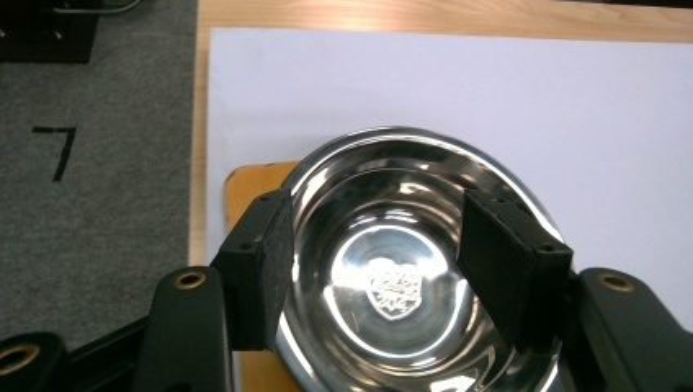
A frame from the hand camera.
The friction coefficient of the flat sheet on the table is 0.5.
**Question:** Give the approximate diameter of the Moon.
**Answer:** About 3,475 kilometres.

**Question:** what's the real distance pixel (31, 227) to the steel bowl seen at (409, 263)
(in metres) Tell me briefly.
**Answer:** distance from pixel (31, 227) to the steel bowl seen at (409, 263) is roughly 1.028 m

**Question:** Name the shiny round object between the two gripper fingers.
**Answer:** It is a metal bowl.

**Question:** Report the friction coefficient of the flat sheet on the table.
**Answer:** The friction coefficient of the flat sheet is 0.5.

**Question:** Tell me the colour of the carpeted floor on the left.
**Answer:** The carpeted floor is grey.

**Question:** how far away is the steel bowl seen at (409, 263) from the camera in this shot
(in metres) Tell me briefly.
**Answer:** The camera sees the steel bowl seen at (409, 263) at a depth of 0.187 m.

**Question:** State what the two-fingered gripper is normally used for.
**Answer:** Grasping and holding objects.

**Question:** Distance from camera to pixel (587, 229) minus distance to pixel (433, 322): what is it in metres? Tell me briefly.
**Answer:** The depth gap between pixel (433, 322) and the farther pixel (587, 229) is 0.057 m.

